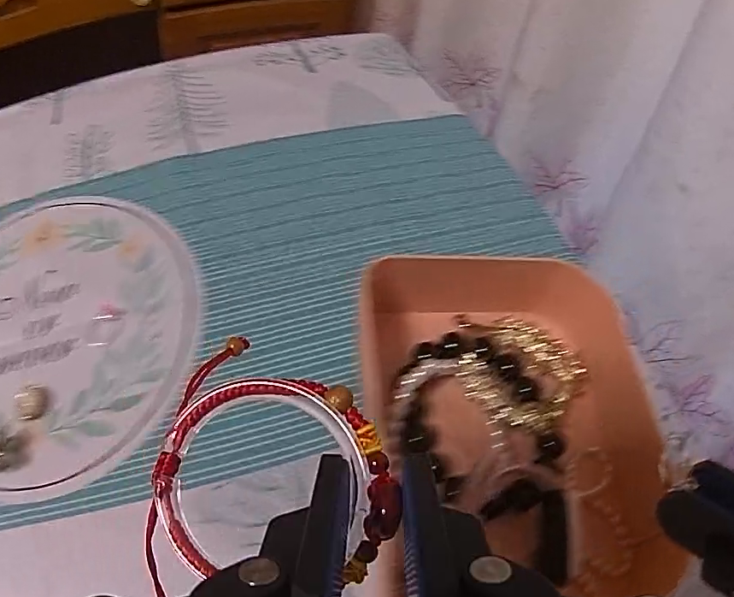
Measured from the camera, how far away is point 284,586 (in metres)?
0.075

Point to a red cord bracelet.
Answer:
(255, 464)

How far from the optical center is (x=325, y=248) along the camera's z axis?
309 mm

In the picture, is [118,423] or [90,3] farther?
[90,3]

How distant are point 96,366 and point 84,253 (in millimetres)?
82

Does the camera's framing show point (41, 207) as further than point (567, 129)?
No

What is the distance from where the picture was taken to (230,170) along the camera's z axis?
0.342 meters

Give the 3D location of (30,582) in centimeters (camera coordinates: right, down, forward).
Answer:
(-15.5, 12.7, 17.7)

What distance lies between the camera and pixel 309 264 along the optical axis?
30.0 centimetres

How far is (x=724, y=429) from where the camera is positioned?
1.319 ft

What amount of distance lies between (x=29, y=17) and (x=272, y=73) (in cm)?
58.8

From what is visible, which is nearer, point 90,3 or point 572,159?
point 572,159

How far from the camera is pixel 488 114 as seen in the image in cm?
62.6

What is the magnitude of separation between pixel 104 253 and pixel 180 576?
0.194 metres

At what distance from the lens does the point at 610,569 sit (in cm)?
20.5

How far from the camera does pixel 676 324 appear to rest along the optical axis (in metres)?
0.398

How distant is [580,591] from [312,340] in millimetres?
183

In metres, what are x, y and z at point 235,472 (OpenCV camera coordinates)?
(-0.060, 0.079, 0.225)

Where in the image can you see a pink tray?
[383,319]
